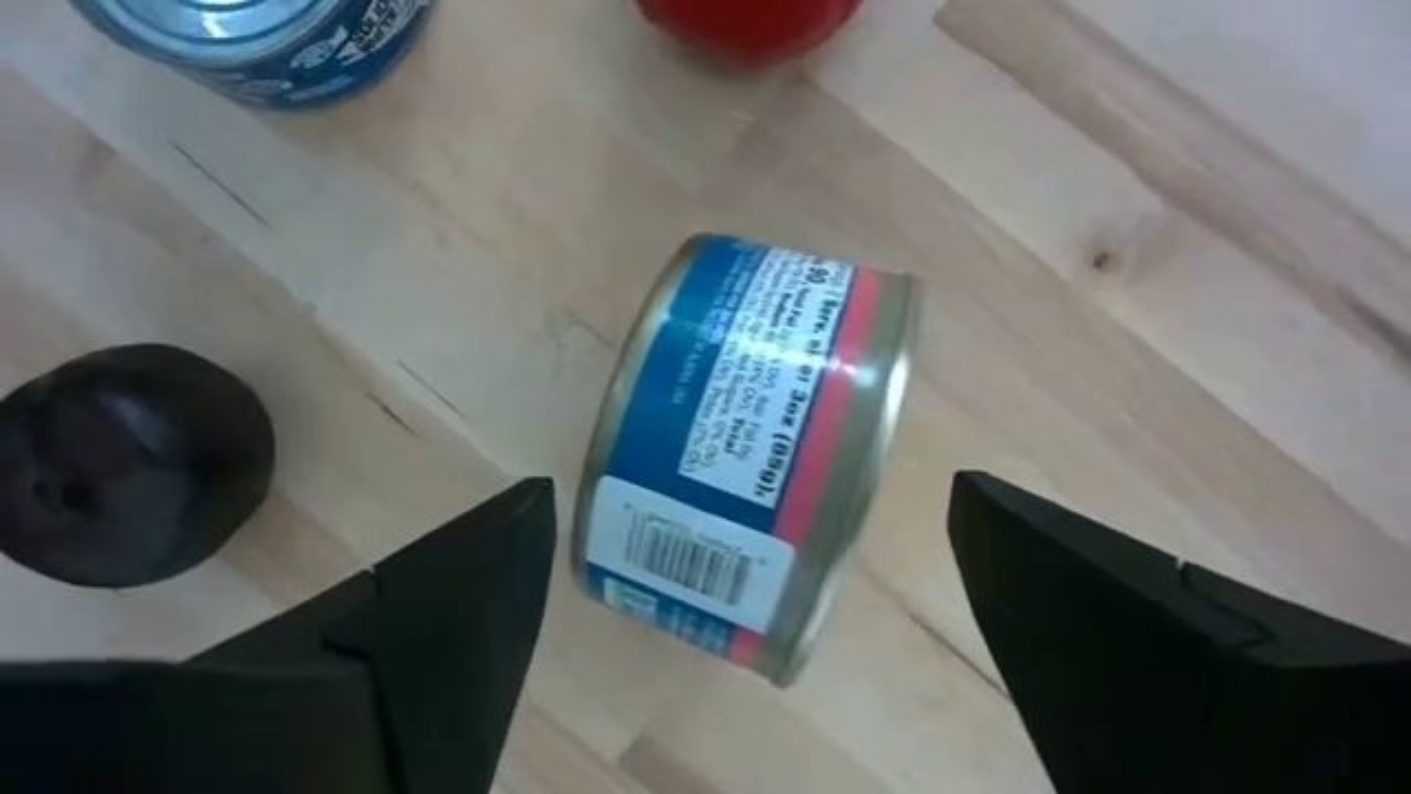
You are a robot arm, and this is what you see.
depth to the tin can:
11 centimeters
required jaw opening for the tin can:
4 centimeters
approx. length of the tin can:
7 centimeters
